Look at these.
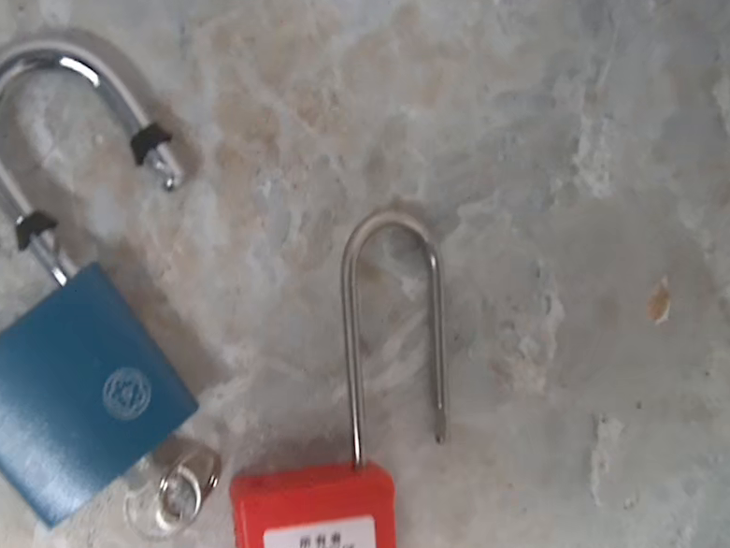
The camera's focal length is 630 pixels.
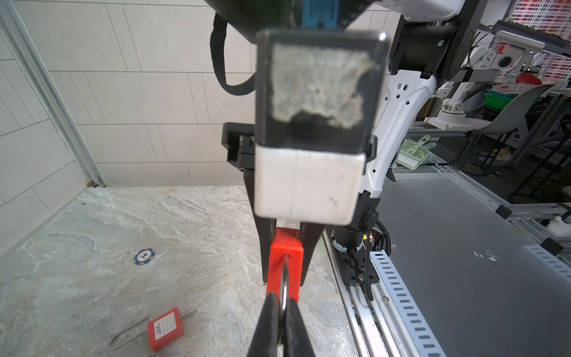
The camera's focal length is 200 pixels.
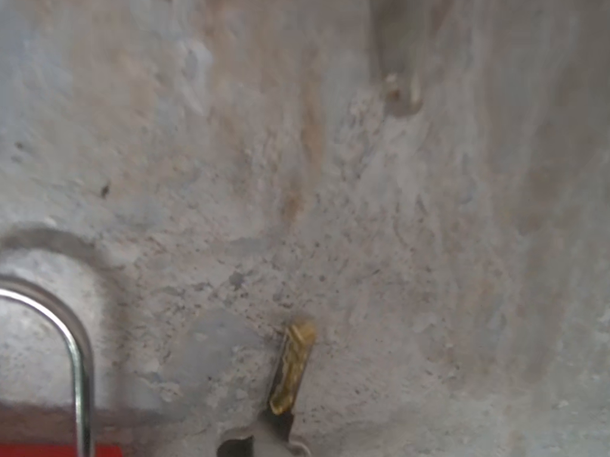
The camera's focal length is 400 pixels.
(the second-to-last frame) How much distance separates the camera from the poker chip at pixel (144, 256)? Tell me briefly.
About 44.3 centimetres from the camera.
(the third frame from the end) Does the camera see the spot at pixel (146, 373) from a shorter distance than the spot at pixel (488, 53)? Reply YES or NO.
YES
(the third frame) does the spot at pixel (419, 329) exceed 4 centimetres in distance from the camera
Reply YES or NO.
YES
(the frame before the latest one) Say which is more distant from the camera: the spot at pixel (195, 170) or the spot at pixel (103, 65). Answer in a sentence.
The spot at pixel (195, 170) is further away.
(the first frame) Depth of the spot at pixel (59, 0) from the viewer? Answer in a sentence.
The spot at pixel (59, 0) sits about 14.7 centimetres away.
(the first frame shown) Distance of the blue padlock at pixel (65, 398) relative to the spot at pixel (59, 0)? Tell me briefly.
roughly 8.1 centimetres
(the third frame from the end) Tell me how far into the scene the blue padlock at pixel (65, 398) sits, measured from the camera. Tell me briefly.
About 12.8 centimetres.
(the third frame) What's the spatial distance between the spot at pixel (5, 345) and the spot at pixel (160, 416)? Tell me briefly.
About 3.5 centimetres apart.
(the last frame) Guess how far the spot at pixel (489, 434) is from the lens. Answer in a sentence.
It's roughly 11.3 centimetres from the lens.
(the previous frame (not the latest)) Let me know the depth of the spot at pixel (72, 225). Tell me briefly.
51.7 centimetres, roughly.
